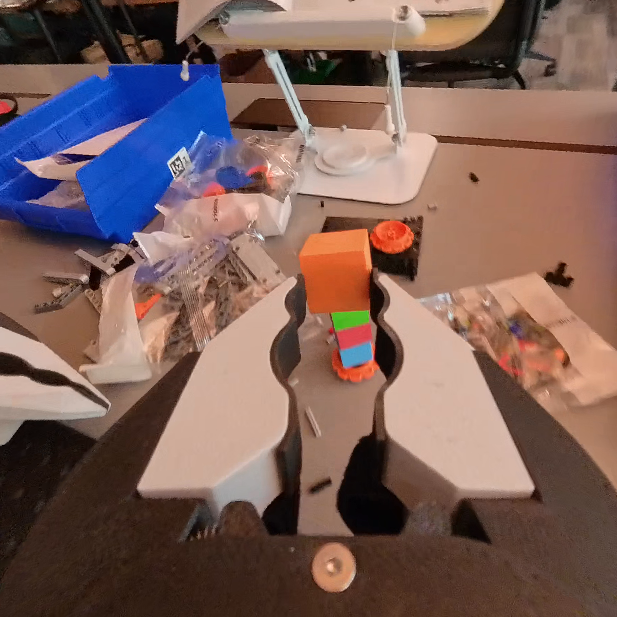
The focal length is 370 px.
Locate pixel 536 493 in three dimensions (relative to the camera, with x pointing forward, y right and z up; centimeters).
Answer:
(5.9, 3.9, -3.2)

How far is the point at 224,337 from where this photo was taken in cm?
10.1

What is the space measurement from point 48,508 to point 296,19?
0.423 meters

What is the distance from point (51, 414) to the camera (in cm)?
24.1

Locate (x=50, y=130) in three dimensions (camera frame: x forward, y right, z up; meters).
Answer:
(0.557, -0.360, 0.251)

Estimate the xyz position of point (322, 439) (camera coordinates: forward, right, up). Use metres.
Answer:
(0.275, 0.012, -0.099)

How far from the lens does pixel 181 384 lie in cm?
8.6

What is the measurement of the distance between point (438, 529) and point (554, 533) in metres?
0.018

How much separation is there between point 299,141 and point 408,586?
1.721 feet

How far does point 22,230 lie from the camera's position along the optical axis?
0.544 metres

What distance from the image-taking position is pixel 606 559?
5.0cm

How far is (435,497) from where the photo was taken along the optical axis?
64 mm

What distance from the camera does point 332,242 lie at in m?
0.145

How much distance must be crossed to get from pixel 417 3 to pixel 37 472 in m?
0.484

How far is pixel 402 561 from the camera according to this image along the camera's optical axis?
49 mm

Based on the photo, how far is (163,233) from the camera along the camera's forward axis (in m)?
0.438

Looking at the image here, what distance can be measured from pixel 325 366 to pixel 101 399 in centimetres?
16.3

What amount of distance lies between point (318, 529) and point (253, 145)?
0.443m
